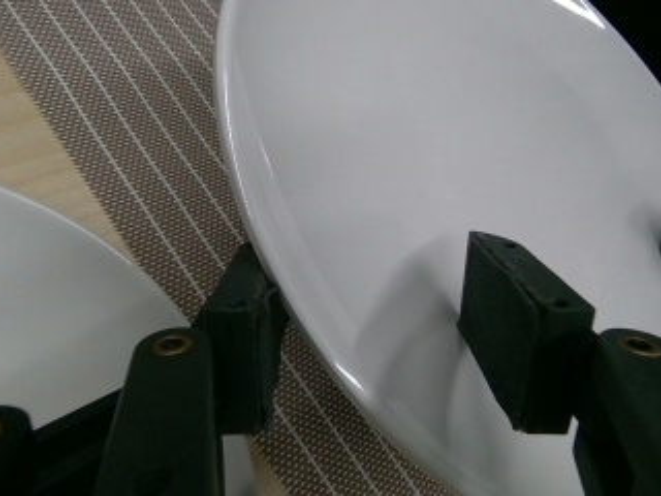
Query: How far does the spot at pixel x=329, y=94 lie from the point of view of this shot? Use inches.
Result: about 4.0 in
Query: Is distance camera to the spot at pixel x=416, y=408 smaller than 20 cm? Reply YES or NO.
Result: YES
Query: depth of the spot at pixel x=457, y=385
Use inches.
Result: about 3.4 in
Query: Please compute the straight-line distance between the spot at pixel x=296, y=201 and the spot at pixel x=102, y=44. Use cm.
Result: about 16.1 cm
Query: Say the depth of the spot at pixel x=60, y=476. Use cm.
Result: about 6.0 cm
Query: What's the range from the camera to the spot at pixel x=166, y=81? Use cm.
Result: about 20.0 cm
